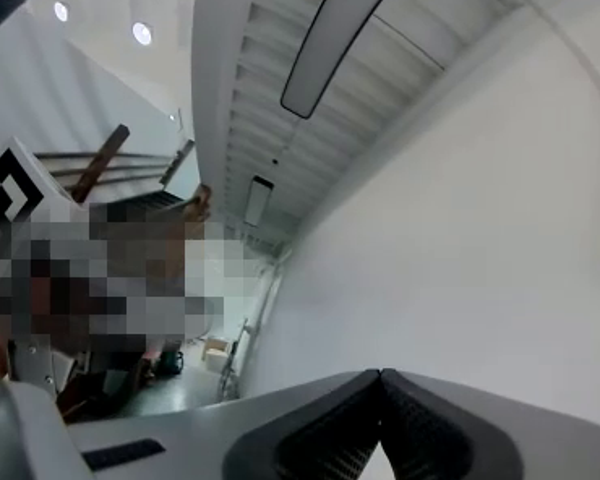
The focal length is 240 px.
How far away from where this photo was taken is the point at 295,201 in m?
2.994

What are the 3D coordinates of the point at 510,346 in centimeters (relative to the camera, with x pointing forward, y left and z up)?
(27.4, -33.1, -17.9)

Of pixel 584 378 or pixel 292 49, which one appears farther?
pixel 292 49

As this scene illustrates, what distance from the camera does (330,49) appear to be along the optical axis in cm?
90.5

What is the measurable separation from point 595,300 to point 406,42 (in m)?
1.380

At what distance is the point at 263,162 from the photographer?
249.6cm

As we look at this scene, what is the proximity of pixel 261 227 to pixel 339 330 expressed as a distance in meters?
2.878

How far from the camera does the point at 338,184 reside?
2146 millimetres

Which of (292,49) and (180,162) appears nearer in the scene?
(292,49)

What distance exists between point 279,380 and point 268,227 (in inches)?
92.40

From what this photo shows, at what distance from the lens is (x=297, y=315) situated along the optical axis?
1706mm

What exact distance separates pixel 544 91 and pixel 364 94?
3.860ft

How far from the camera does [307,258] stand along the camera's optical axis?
2.120m

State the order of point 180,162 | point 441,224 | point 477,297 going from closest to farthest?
point 477,297, point 441,224, point 180,162

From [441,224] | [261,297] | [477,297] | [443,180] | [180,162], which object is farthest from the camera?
[180,162]

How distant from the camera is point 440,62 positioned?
97.6 centimetres

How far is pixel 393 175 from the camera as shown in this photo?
104.5 centimetres

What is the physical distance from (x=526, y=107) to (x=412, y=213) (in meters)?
0.474

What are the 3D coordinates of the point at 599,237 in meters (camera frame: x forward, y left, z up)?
(0.178, -0.423, 0.013)

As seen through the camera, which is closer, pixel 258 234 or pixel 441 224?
pixel 441 224

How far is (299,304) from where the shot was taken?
1.784 m

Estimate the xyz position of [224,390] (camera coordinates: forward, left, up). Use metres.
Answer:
(3.377, 1.233, -2.152)

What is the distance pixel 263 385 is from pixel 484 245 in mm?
2137
